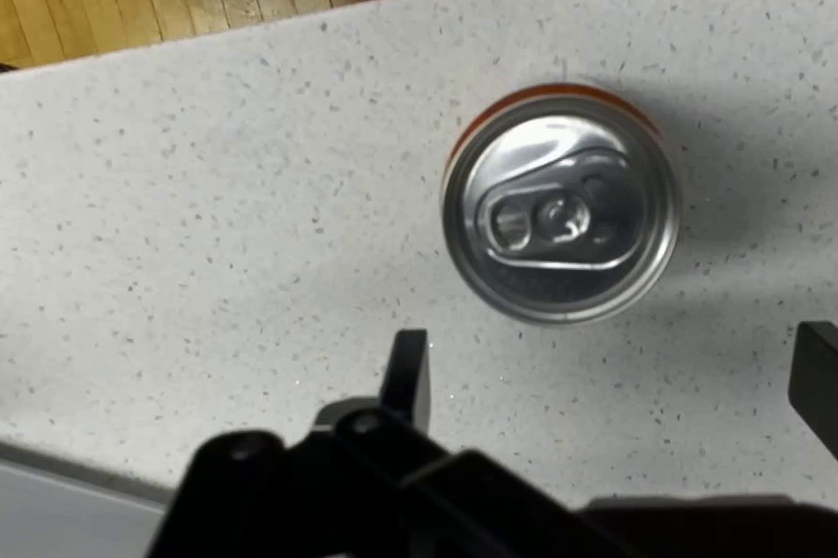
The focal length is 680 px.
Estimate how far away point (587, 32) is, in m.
0.23
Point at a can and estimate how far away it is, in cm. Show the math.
Pixel: (562, 188)
Opposite edges: (442, 204), (681, 204)
Span in pixels = 681 - 442 = 239 px
Physical span: about 5.3 cm
Distance from the camera = focal length * physical span / span in pixels = 680 * 5.3 / 239 = 15.1 cm
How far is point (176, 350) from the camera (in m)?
0.29
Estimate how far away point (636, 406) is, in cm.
27.8
